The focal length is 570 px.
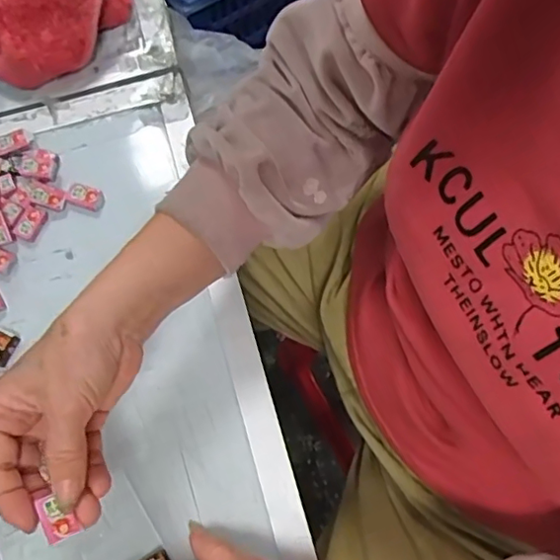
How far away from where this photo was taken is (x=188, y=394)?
0.414 m

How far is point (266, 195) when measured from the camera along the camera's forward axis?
0.343 meters

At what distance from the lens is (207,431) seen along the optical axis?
40.5 cm

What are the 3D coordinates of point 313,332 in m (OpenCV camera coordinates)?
(0.033, 0.052, 0.547)

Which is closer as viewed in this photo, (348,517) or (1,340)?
(1,340)

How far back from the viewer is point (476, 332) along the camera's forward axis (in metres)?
0.267

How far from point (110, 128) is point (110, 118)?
0.40 inches

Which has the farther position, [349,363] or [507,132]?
[349,363]

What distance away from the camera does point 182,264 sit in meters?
0.345

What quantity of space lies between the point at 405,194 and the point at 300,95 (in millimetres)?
113

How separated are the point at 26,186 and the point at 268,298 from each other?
242mm

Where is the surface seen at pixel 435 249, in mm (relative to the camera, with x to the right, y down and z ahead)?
(76, -14, 277)

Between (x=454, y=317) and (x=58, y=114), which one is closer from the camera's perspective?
(x=454, y=317)

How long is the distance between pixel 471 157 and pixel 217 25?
721mm

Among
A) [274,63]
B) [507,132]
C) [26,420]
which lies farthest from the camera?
[274,63]

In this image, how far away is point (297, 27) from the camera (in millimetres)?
338

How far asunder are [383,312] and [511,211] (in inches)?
6.89

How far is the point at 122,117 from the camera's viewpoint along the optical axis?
49.1 centimetres

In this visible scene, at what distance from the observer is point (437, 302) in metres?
0.285

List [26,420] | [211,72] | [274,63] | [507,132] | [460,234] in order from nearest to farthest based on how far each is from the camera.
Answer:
1. [507,132]
2. [460,234]
3. [26,420]
4. [274,63]
5. [211,72]

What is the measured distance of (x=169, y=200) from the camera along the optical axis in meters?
0.354

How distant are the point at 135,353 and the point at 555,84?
257 mm

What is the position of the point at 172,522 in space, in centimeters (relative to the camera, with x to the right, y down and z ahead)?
(-7.5, 17.0, 38.6)
